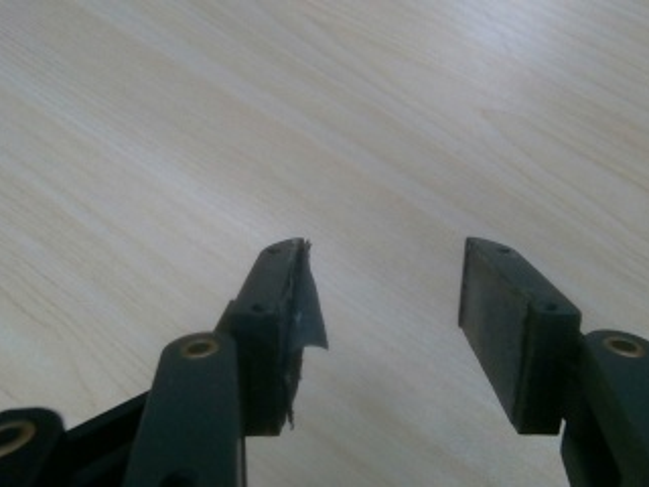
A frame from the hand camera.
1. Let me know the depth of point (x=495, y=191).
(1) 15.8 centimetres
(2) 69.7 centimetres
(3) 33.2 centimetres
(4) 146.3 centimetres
(1) 15.8 centimetres
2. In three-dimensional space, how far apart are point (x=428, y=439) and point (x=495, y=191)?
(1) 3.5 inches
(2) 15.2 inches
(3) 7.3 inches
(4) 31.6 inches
(1) 3.5 inches
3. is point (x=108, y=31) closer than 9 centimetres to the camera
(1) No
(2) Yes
(1) No
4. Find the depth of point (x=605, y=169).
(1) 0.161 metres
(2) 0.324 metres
(1) 0.161 metres
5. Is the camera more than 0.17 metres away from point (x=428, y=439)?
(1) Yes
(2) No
(2) No
